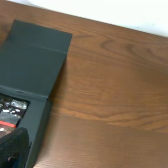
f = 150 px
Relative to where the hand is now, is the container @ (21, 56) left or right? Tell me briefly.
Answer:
To center on the container @ (21, 56), the arm must translate left.
